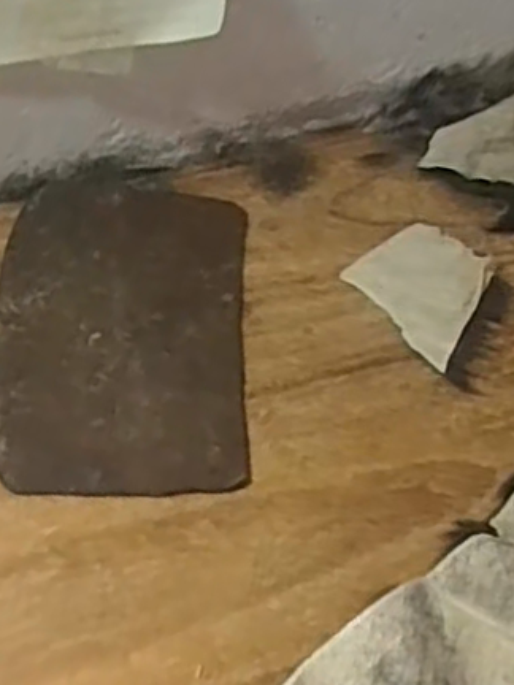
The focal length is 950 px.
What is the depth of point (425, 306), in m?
0.514
